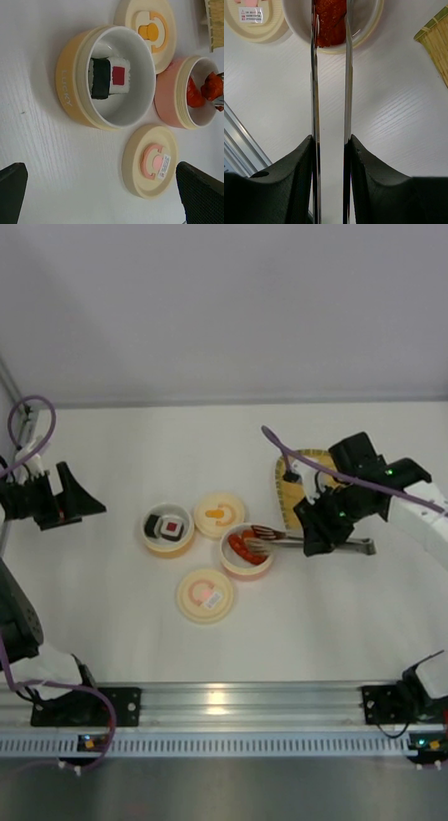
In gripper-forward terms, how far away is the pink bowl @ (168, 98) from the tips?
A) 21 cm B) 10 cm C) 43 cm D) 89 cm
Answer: A) 21 cm
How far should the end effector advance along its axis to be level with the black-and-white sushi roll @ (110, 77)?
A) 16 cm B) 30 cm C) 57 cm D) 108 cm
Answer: A) 16 cm
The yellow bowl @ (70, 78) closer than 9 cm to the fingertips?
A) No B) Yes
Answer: A) No
